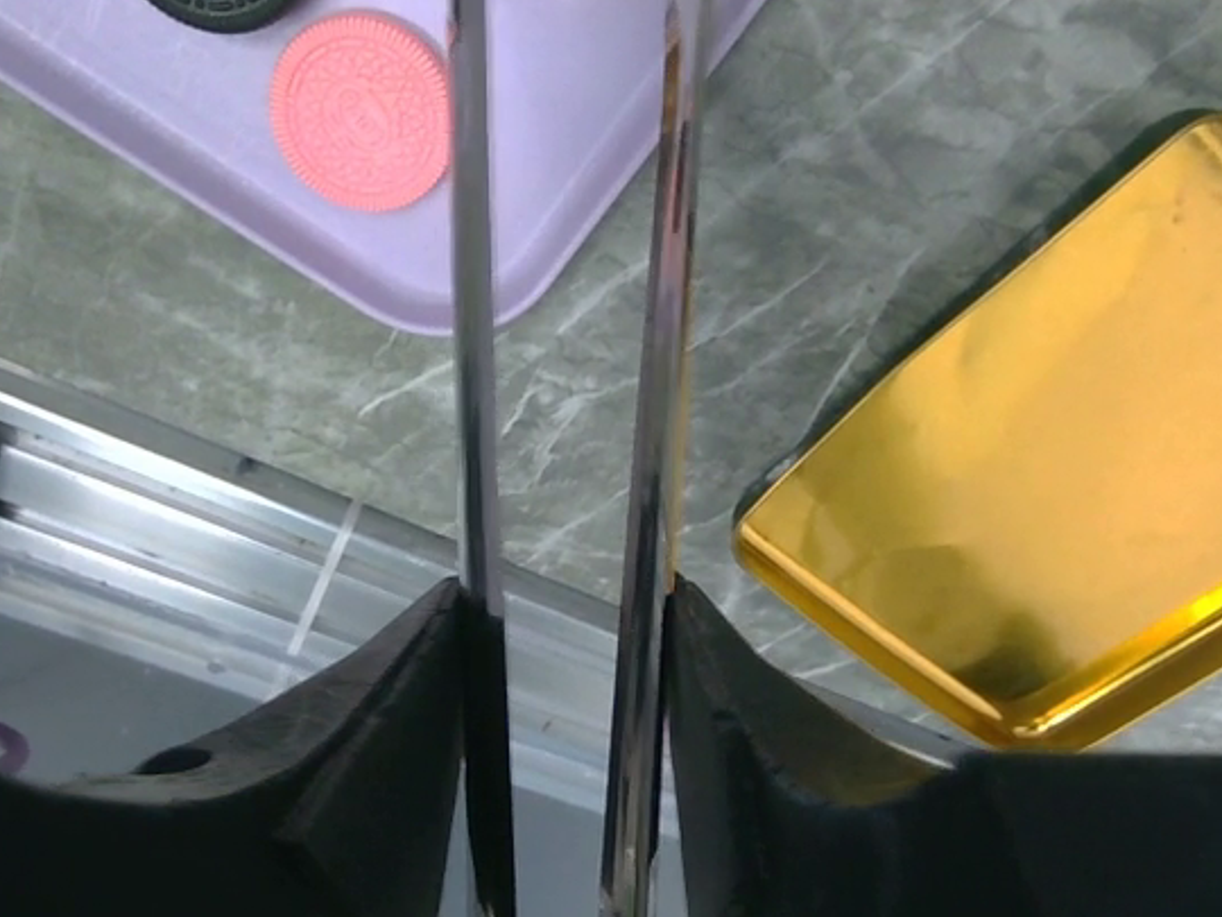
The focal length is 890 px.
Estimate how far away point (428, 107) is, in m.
0.21
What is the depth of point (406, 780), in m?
0.10
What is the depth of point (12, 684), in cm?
32.5
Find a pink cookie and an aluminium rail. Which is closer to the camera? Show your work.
Pink cookie: at (363, 107), depth ≈ 21.0 cm
Aluminium rail: at (155, 530), depth ≈ 28.8 cm
Depths: 21.0 < 28.8
Closer: pink cookie
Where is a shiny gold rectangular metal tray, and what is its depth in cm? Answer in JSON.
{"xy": [1035, 451], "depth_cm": 27.3}
